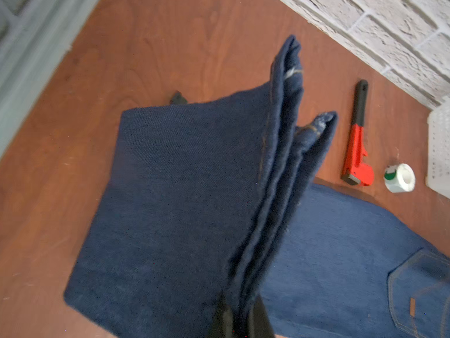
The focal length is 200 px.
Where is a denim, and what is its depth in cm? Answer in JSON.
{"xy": [350, 267], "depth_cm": 33.8}
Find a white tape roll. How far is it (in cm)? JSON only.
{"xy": [399, 174], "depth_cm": 39.9}
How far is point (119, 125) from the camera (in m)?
0.25
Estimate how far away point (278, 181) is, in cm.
9.6
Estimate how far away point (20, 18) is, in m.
0.28
